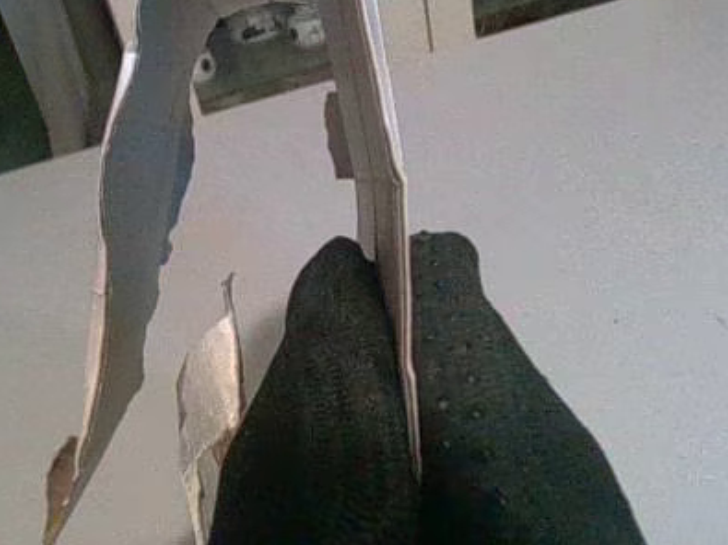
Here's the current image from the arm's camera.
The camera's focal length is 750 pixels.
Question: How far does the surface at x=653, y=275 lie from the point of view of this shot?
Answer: 24.8cm

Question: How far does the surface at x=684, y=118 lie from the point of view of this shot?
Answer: 33.5cm

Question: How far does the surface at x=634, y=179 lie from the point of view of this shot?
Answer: 29.9cm

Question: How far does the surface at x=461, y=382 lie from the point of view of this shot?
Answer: 6.8cm

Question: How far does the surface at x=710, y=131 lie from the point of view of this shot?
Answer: 32.0cm

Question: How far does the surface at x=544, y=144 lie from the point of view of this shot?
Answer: 33.9cm

